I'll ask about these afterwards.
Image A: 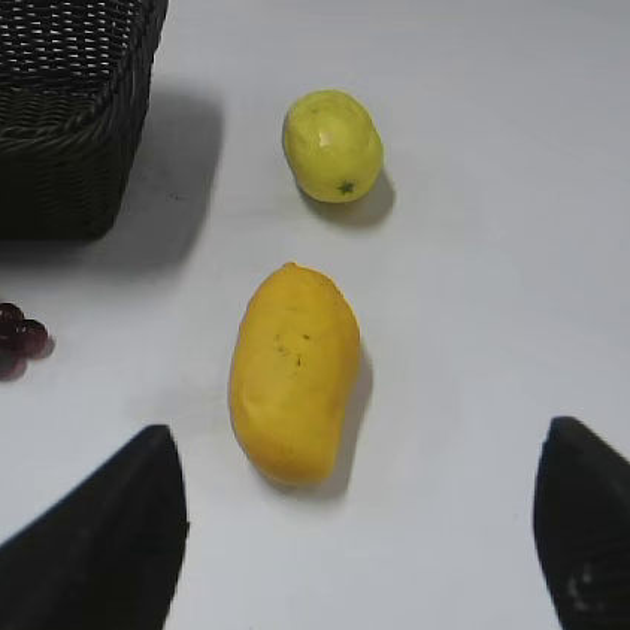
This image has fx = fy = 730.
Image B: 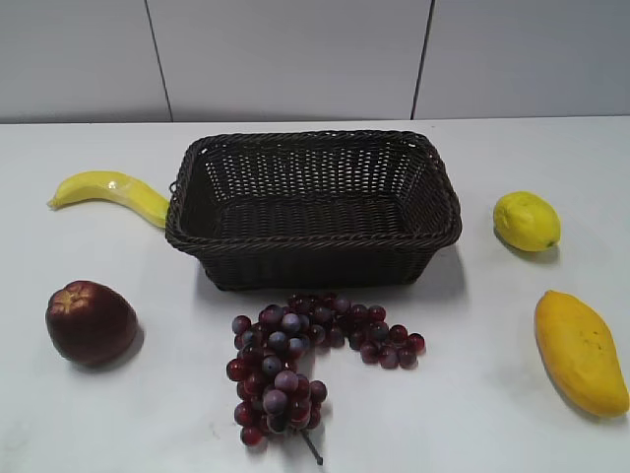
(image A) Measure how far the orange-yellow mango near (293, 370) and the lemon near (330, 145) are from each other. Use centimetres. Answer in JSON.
{"estimate_cm": 14.8}

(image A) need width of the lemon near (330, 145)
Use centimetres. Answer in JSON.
{"estimate_cm": 5.6}

